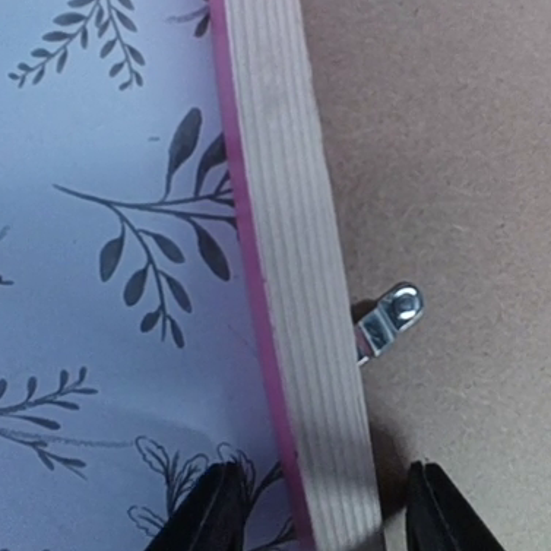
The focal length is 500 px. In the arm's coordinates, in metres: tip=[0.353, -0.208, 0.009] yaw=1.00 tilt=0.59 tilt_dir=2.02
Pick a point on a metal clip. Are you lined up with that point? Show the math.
Metal clip: pixel (401, 307)
Where the gripper would land: (324, 486)
Error right in the image ≈ 0.017 m
Error up in the image ≈ 0.037 m
Image right, in the arm's axes = (cos(yaw), sin(yaw)) = (cos(1.00), sin(1.00)) = (0.540, 0.841)
Image up, in the arm's axes = (-sin(yaw), cos(yaw)) = (-0.841, 0.540)
Move = error right × image right + error up × image up = 0.017 × (0.540, 0.841) + 0.037 × (-0.841, 0.540) = (-0.022, 0.034) m
New position = tip + move = (0.353, -0.208) + (-0.022, 0.034) = (0.331, -0.174) m
Length of the move = √((-0.022)² + 0.034²) = 0.040 m
Lined up (within 0.02 m)? 0.040 ≥ 0.02, so no
